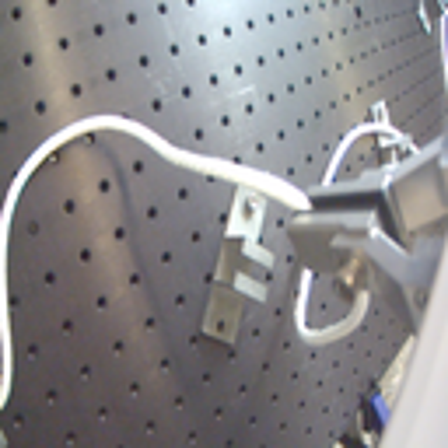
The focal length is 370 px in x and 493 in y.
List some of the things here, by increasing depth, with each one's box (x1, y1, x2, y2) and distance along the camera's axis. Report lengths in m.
1. metal bracket: [203, 186, 273, 343], 0.250 m
2. metal bracket: [368, 98, 413, 164], 0.377 m

